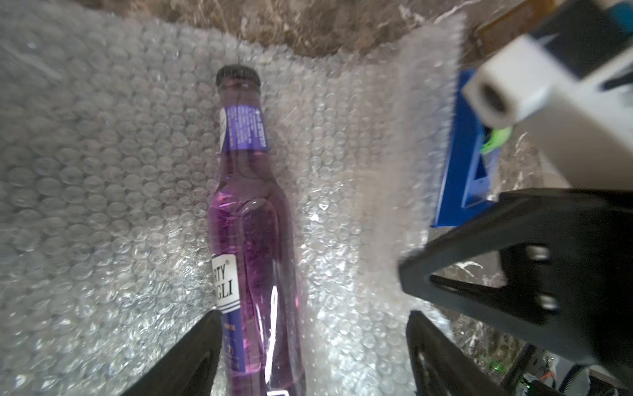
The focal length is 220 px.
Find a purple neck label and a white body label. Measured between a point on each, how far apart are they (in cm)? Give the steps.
Purple neck label: pixel (244, 128), depth ≈ 13.9 cm
White body label: pixel (225, 282), depth ≈ 12.6 cm
Gap across the image ≈ 8.6 cm
Depth gap = 13.9 − 12.6 = 1.3 cm
Distance = √(gap across the image² + depth gap²) = √(8.6² + 1.3²) = 8.7 cm
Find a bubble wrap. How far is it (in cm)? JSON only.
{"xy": [102, 178], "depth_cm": 13.6}
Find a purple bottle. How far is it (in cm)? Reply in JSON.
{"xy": [253, 239], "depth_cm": 13.0}
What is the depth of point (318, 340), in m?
0.203
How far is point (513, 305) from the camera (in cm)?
11.6
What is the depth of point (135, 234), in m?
0.144
